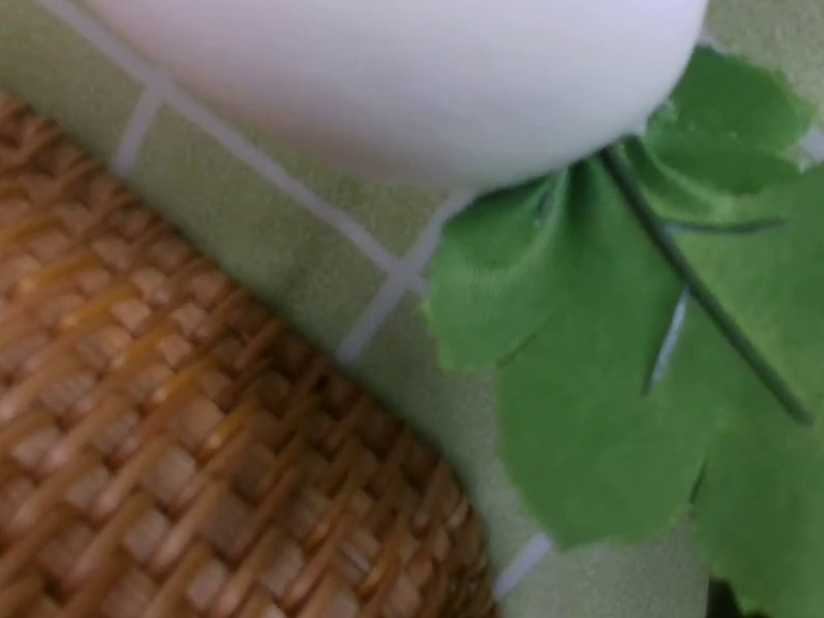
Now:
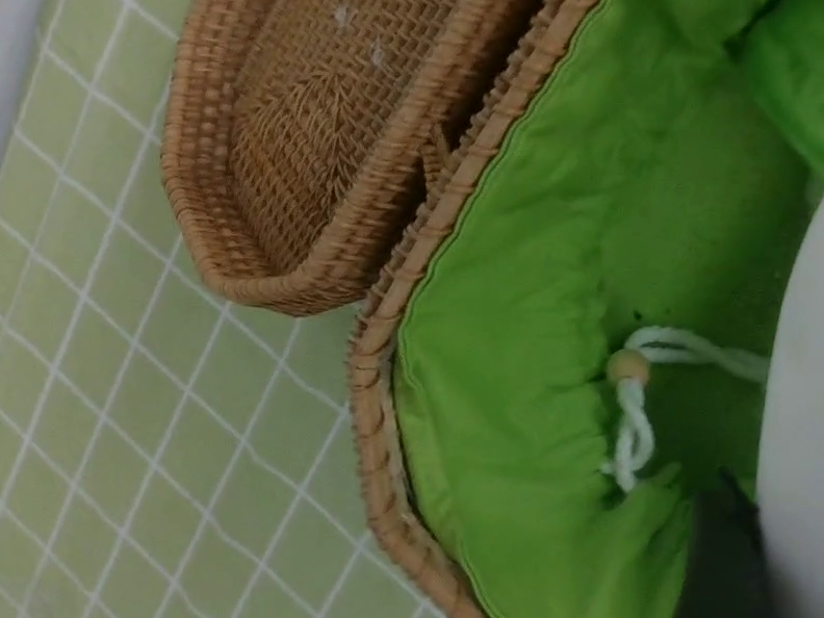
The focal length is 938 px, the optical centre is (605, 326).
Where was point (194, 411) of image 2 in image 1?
out of view
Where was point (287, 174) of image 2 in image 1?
out of view
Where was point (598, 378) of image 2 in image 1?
out of view
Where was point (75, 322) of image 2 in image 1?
out of view
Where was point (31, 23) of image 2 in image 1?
out of view
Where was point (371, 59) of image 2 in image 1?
out of view
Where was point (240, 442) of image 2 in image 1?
out of view
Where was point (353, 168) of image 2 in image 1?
out of view
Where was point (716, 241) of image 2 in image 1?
out of view
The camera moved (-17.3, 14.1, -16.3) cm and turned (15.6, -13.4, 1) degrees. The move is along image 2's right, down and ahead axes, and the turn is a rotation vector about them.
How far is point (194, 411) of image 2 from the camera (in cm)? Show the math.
Match in image 1: out of view, so can't triangulate
Depth ≈ 45.6 cm
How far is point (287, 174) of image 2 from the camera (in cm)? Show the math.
Match in image 1: out of view, so can't triangulate
Depth ≈ 33.9 cm
